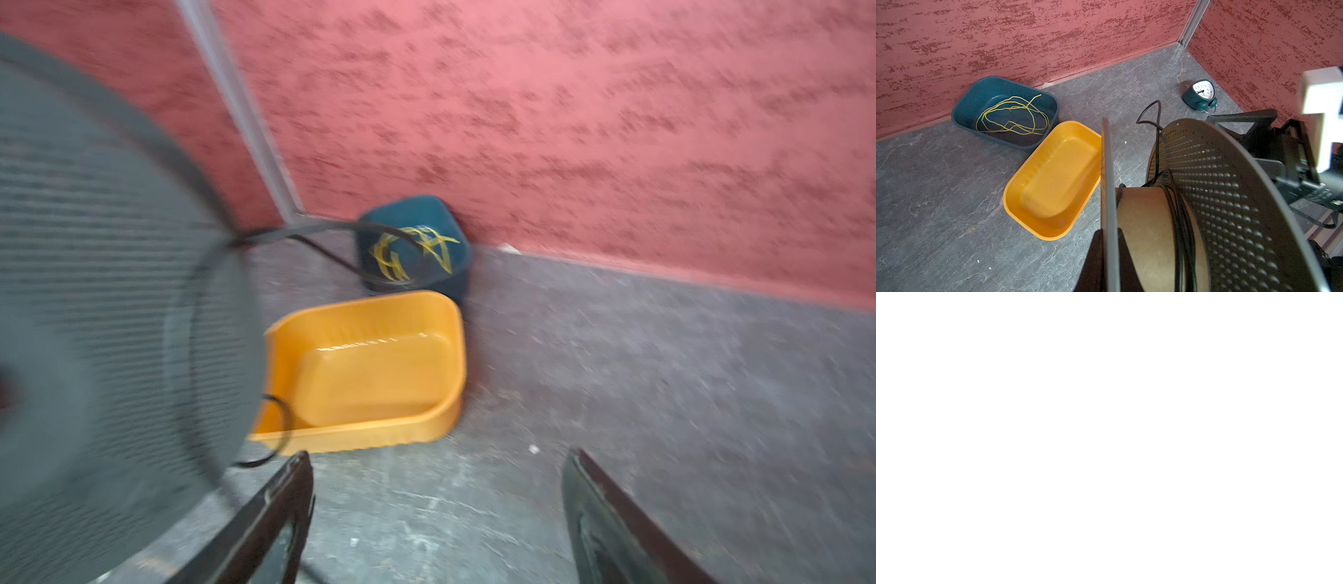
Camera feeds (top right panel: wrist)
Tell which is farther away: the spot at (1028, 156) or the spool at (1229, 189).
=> spot at (1028, 156)
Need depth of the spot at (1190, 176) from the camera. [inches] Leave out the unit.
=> 4.6
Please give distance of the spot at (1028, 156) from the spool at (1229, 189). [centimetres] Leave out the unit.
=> 45.5
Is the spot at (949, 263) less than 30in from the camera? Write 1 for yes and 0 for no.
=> 1
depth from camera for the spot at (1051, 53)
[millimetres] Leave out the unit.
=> 493
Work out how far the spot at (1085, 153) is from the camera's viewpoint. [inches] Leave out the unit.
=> 18.2
